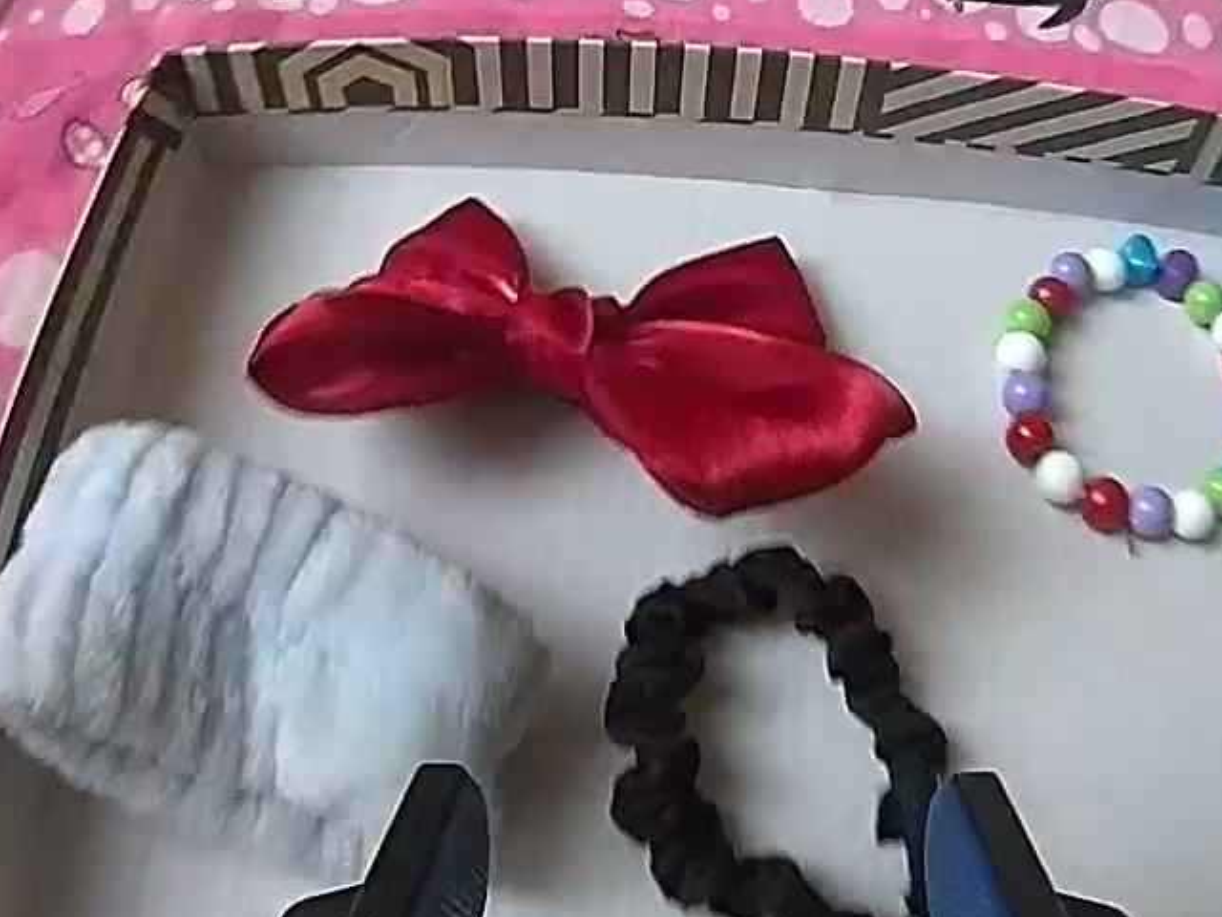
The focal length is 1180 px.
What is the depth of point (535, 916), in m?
0.177
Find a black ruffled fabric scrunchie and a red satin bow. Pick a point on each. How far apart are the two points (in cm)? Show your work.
Black ruffled fabric scrunchie: at (657, 807), depth ≈ 17.6 cm
Red satin bow: at (711, 375), depth ≈ 19.0 cm
Difference in the image plane ≈ 6.8 cm
Depth difference = 19.0 − 17.6 = 1.4 cm
Total distance = √(difference in the image plane² + depth difference²) = √(6.8² + 1.4²) = 6.9 cm
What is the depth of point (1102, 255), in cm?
23.6
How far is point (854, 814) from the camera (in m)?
0.188
